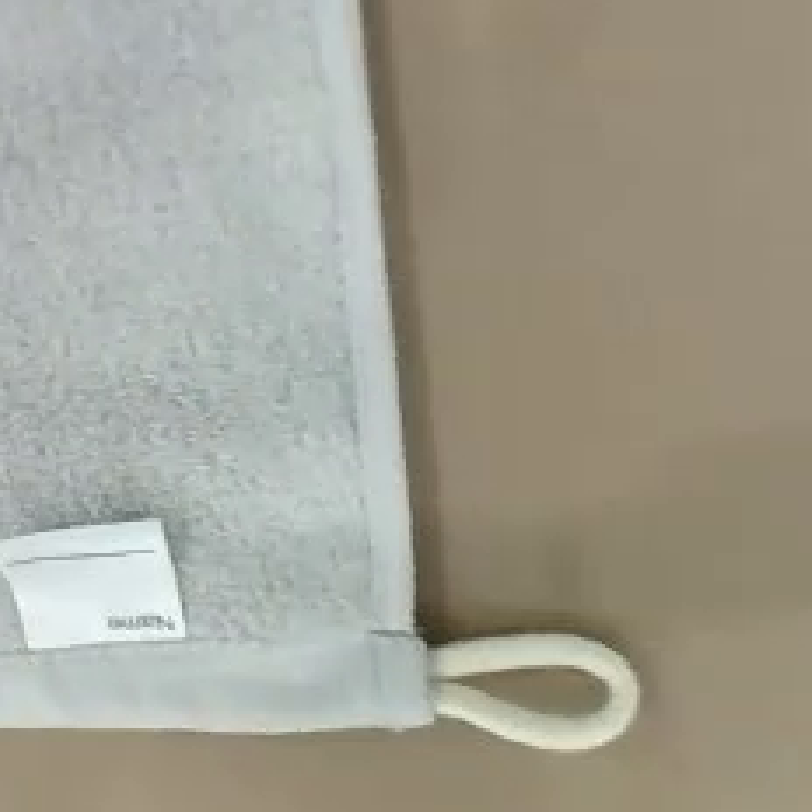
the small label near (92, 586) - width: 2.1 cm
